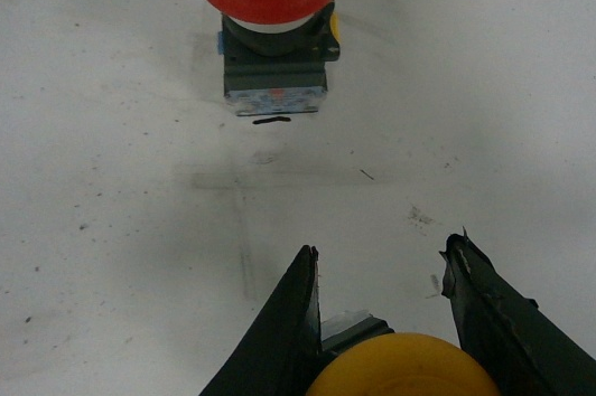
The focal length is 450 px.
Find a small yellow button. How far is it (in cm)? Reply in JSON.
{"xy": [406, 376], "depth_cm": 7.0}
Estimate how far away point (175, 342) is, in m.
0.150
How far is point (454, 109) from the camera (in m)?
0.183
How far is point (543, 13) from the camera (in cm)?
20.0
